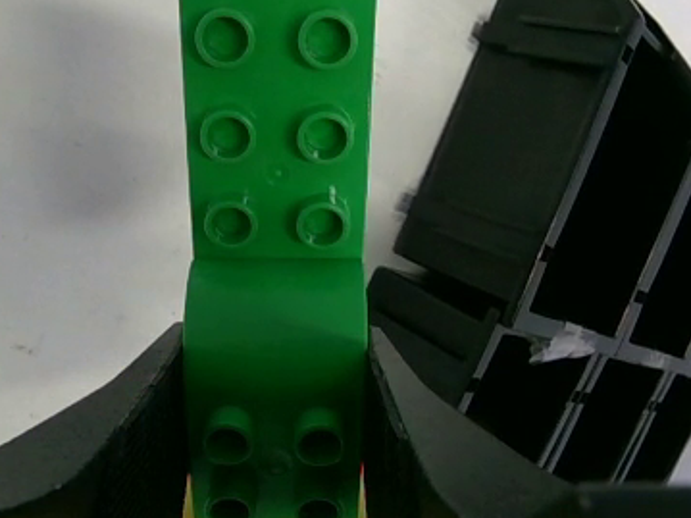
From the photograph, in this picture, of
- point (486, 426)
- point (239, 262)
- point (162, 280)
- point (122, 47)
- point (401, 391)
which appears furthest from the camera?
point (486, 426)

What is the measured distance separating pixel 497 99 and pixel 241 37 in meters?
0.26

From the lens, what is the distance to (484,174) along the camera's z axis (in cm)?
34.9

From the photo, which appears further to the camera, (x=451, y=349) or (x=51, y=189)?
(x=451, y=349)

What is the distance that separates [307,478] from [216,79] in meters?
0.07

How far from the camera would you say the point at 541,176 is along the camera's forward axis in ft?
1.07

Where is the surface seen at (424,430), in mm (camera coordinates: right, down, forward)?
(10, 21, 94)

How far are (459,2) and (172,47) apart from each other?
0.15m

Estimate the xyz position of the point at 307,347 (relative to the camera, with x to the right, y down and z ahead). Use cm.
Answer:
(-0.7, 1.5, 12.6)

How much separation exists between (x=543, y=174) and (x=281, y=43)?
8.93 inches

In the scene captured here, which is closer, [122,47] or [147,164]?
[122,47]

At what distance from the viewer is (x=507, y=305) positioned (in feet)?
1.06

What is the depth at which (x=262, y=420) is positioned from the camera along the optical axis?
0.13 meters

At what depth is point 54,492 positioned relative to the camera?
6.9 centimetres

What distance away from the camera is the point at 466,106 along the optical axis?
0.37 m

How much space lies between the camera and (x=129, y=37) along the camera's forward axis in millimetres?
246

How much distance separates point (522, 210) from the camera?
32.8cm

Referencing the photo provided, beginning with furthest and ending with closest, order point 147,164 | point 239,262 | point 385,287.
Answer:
point 385,287
point 147,164
point 239,262

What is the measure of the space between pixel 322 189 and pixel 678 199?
1.060ft

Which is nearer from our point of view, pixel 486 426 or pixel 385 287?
pixel 385 287

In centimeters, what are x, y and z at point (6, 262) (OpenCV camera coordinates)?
(-11.4, 0.1, 24.7)

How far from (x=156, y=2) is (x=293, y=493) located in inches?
7.02

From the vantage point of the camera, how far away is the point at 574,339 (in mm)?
366
